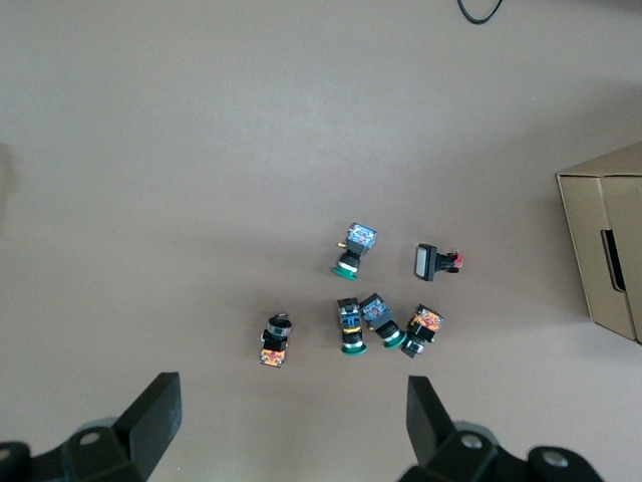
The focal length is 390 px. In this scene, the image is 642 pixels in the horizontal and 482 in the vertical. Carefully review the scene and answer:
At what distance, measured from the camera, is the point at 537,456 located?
9.8 cm

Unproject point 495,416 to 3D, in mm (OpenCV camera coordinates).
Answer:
(281, 284, 630)

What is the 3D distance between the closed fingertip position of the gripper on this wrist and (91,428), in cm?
7.8

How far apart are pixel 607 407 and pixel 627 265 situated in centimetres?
29.6

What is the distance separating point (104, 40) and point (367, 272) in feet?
1.58

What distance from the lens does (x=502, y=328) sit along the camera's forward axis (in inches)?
23.83

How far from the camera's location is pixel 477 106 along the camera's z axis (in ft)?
1.80

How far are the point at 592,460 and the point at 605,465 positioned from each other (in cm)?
2.5

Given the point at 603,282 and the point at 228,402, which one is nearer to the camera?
the point at 603,282

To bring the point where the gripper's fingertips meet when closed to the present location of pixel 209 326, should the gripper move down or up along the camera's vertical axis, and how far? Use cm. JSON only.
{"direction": "down", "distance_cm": 6.8}

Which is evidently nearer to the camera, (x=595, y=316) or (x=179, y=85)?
(x=179, y=85)

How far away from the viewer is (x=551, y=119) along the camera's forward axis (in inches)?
21.82

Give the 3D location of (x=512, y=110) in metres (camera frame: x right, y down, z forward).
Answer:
(0.269, -0.188, 0.550)

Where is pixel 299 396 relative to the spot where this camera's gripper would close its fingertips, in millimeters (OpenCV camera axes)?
(-27, 183, 448)

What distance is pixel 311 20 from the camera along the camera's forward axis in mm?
522

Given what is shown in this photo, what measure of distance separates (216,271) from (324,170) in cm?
21.8

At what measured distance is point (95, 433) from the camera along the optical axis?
108 millimetres

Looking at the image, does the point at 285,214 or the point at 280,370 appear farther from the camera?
the point at 280,370

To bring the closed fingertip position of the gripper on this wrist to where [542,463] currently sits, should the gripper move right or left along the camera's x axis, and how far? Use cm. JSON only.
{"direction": "right", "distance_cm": 6.5}

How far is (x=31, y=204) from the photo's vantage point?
549 mm

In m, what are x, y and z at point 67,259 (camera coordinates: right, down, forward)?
(-0.375, 0.025, 0.564)

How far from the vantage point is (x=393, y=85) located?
0.54 metres

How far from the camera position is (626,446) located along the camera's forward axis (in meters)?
0.65

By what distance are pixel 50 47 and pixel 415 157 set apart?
51.8 centimetres

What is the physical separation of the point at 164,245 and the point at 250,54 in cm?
29.5
